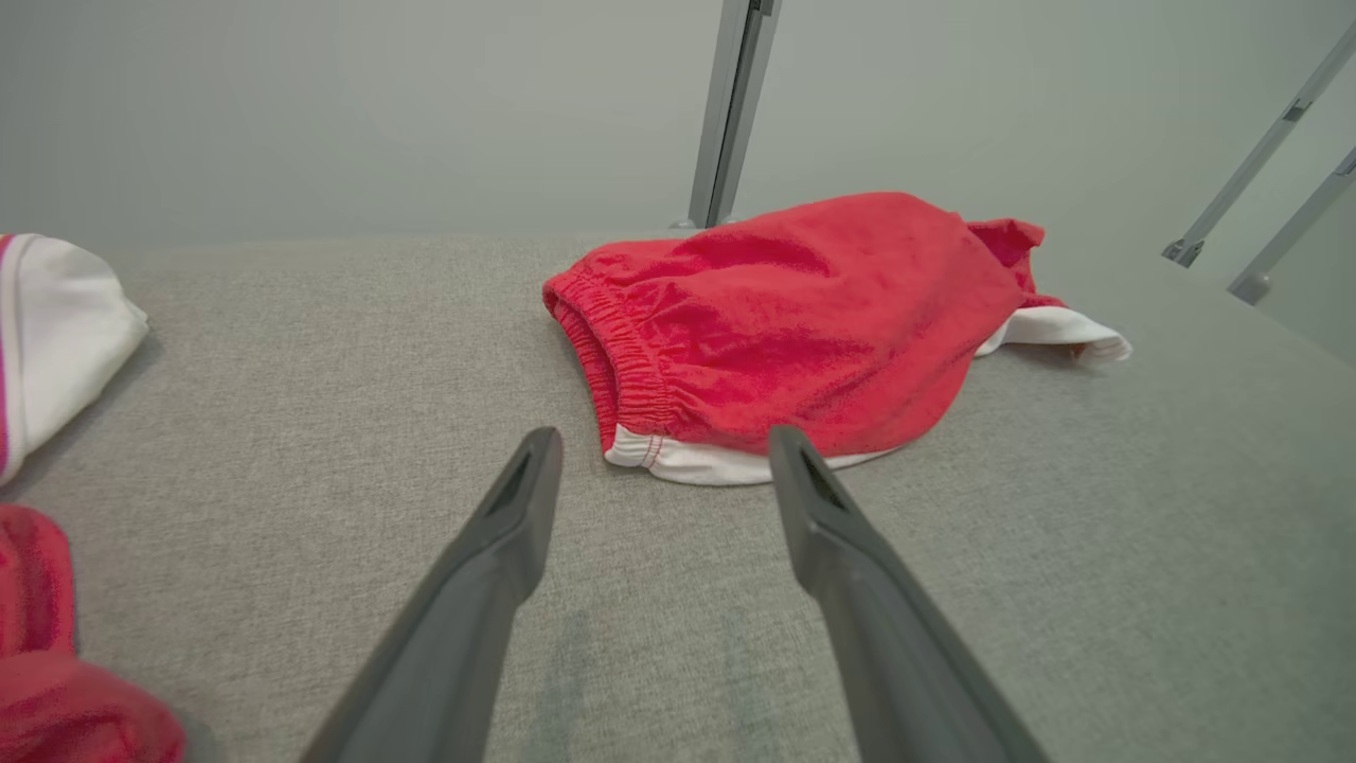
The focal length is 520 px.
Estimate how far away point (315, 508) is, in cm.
17.2
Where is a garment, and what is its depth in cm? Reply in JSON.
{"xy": [807, 319], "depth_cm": 20.3}
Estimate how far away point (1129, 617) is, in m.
0.18
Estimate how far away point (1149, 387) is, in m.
0.31
